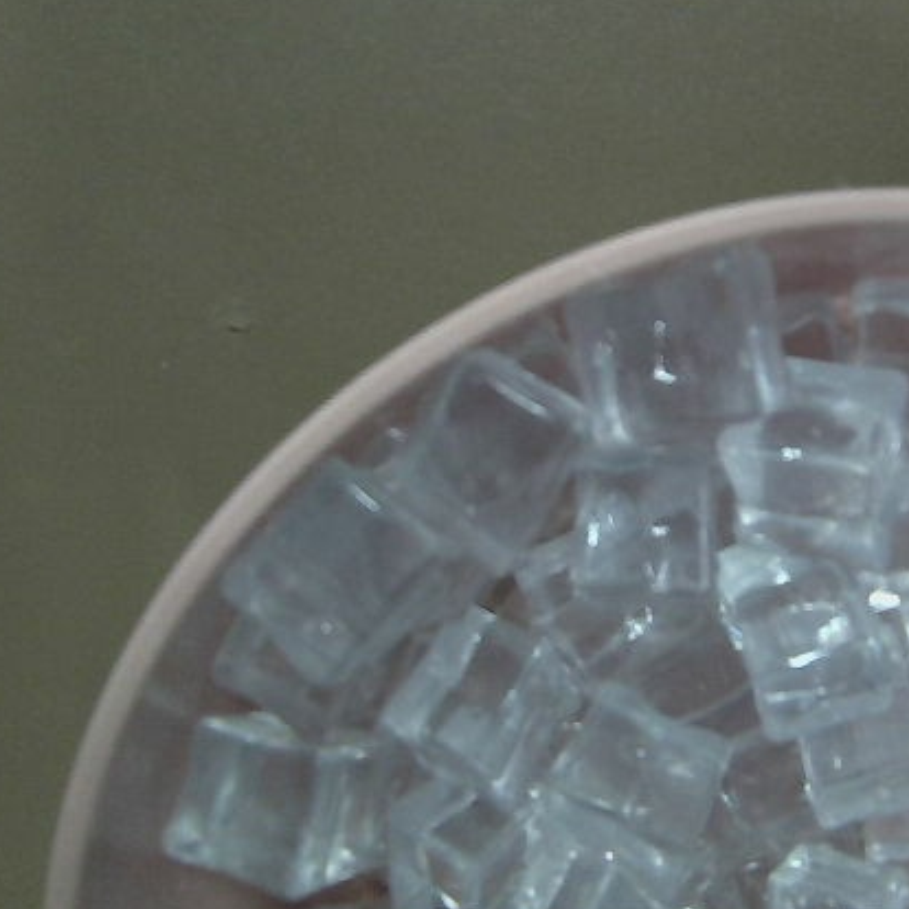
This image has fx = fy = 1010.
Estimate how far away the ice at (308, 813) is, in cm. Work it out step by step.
Physical size ≈ 3.1 cm
Edges: (183, 787), (383, 829)
Size in the image = √((383 - 183)² + (829 - 787)²) = 204 px
Depth = focal length × physical size / size in the image = 1010 × 3.1 / 204 = 15.3 cm
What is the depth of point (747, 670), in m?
0.161
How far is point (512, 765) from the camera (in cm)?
16.1
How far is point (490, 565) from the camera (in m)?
0.137
